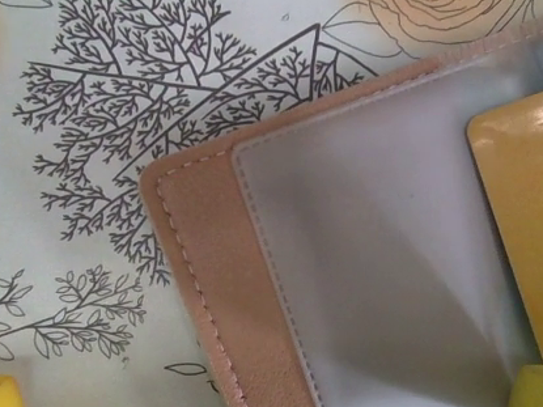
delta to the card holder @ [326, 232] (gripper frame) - right by 1.1 cm, up by 2.6 cm, forward by 1.7 cm
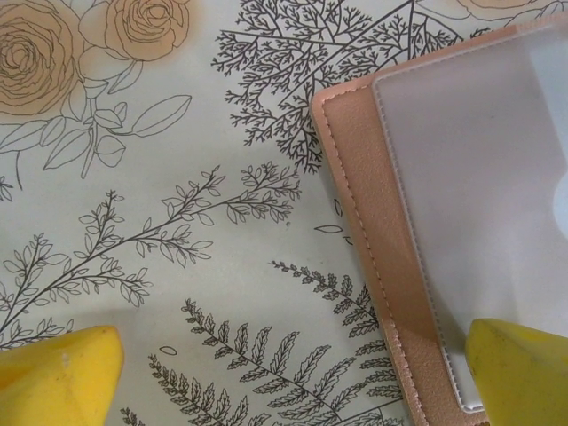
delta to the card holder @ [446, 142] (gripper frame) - right by 4.3 cm, up by 4.8 cm, forward by 2.7 cm
